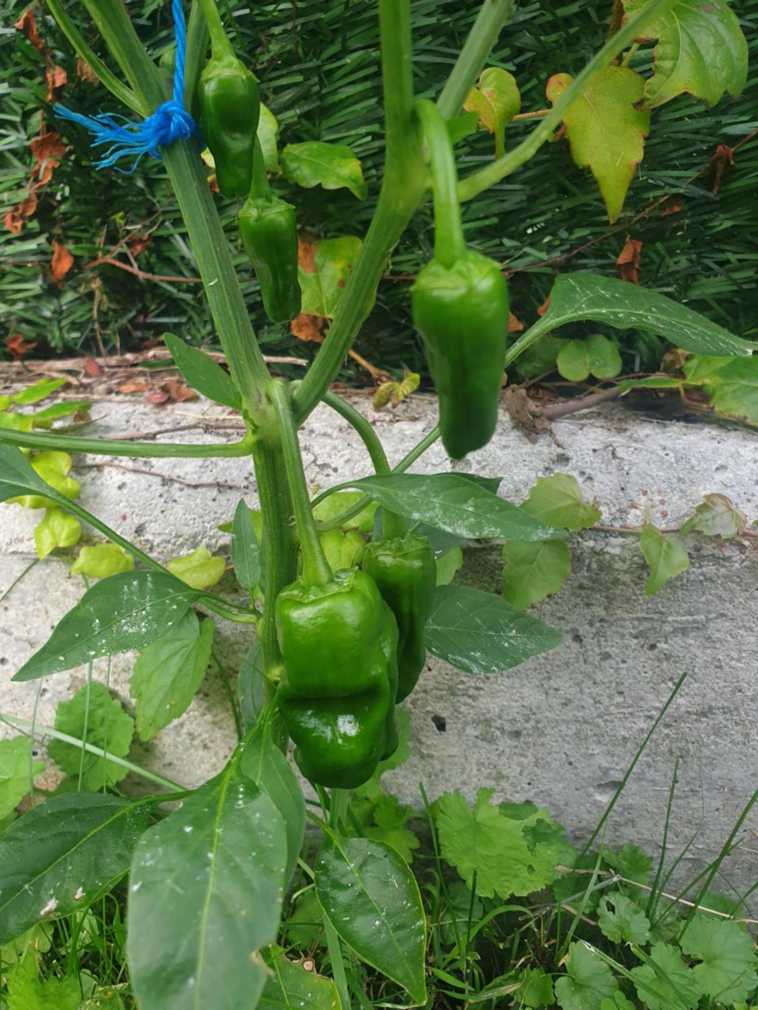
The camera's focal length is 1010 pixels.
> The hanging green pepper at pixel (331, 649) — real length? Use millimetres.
156 mm
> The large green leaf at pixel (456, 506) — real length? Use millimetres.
80 mm
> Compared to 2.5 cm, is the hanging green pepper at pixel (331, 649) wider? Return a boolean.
True
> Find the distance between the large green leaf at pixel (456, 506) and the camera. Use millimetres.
372 mm
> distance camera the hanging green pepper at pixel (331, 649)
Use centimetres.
37 cm
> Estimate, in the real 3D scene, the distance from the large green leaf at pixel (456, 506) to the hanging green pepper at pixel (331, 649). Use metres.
0.07 m
